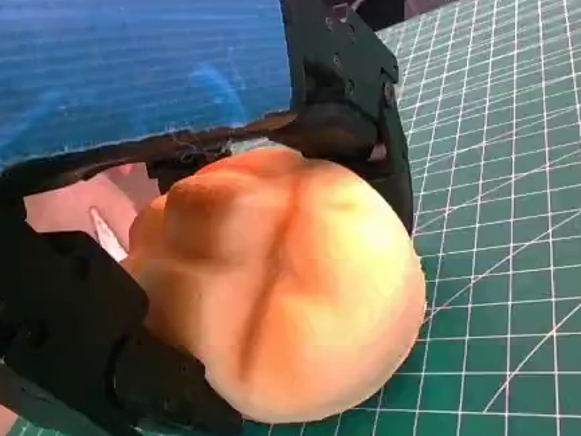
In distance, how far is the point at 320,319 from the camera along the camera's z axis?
103 millimetres

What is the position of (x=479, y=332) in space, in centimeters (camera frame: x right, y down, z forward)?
(4.6, 2.8, 12.8)

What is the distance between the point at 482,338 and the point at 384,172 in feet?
0.15

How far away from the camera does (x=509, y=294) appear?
0.13 metres

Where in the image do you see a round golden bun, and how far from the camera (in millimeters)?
(279, 277), 108 millimeters

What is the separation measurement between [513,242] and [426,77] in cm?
11.8

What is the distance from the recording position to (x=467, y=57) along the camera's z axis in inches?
9.20

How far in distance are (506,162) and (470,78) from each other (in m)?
0.07

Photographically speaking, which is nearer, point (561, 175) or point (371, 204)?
point (371, 204)

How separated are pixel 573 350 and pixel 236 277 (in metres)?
0.07

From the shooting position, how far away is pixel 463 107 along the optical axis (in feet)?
0.67

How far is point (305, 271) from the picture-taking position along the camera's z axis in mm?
106

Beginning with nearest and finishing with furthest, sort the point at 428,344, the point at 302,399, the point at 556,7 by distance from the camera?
the point at 302,399, the point at 428,344, the point at 556,7

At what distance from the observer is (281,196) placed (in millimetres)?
112

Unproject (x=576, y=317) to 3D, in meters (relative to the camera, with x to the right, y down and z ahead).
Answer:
(0.064, 0.022, 0.118)

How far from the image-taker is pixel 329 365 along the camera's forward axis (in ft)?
0.33

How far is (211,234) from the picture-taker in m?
0.11

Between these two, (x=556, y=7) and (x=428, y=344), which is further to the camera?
(x=556, y=7)
